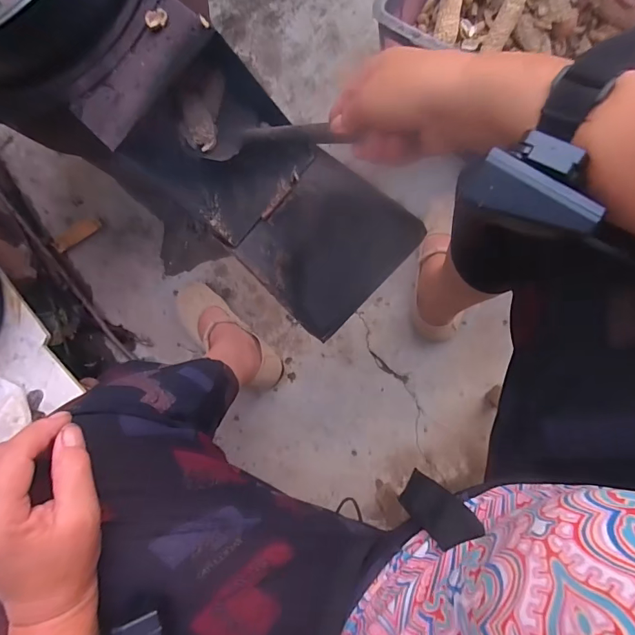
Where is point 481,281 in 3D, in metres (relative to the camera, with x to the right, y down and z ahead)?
(0.184, -0.040, 0.461)

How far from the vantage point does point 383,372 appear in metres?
0.74

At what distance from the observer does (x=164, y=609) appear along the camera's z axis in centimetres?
29.4

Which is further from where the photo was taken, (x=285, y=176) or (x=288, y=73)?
(x=288, y=73)

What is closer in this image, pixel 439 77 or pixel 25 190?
pixel 439 77

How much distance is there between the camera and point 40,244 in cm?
85.0

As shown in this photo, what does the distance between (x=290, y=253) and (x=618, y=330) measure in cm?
35.8

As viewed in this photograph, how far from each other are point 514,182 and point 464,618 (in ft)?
0.72

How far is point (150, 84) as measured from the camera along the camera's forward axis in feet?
1.46

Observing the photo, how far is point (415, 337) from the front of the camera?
28.55 inches

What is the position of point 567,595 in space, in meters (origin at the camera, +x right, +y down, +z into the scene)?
(0.100, 0.111, 0.164)

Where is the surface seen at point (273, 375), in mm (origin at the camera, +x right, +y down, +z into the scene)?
(-77, 103, 725)

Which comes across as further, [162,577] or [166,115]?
[166,115]

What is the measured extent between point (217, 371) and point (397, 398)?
33.6 centimetres

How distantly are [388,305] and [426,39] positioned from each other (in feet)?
1.31

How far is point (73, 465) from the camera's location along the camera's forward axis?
0.27 m

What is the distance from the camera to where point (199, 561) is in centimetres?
31.2

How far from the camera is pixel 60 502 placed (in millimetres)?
260

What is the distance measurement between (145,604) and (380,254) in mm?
390

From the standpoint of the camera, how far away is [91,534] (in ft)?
0.87

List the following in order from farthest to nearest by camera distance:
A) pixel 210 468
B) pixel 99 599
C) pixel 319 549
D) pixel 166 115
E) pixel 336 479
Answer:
pixel 336 479 → pixel 166 115 → pixel 210 468 → pixel 319 549 → pixel 99 599

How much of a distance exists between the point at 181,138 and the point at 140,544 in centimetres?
49.5

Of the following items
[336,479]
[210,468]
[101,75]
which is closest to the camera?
[210,468]
